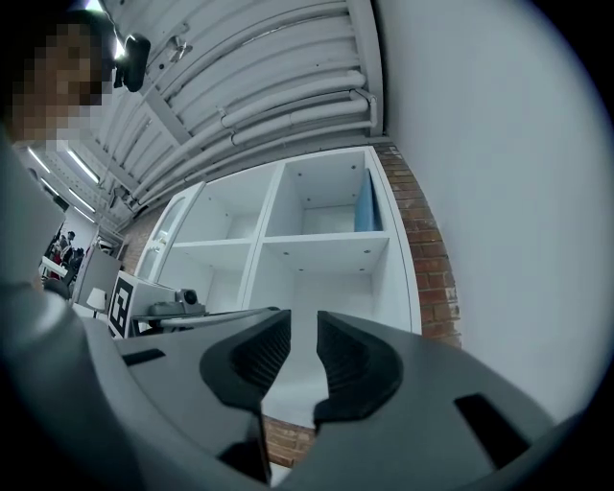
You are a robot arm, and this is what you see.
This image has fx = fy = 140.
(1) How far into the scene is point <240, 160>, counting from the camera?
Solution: The distance between the lens and point <240, 160> is 1237 millimeters.
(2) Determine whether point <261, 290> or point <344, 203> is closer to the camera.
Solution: Of point <261, 290> and point <344, 203>, the one in front from the camera's view is point <261, 290>.
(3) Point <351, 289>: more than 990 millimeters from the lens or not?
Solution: No
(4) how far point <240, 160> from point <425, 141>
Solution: As the crow flies, point <240, 160> to point <425, 141> is 1447 millimeters.
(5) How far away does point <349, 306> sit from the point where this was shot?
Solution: Relative to the camera, point <349, 306> sits at a depth of 417 millimeters.
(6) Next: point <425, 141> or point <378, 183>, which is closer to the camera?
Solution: When point <425, 141> and point <378, 183> are compared by distance to the camera, the closer is point <378, 183>.
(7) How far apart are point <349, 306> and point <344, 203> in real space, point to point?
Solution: The 3D distance between point <349, 306> and point <344, 203> comes to 404 millimeters.
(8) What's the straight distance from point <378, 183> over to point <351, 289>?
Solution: The distance separating point <378, 183> and point <351, 289> is roughly 319 millimeters.
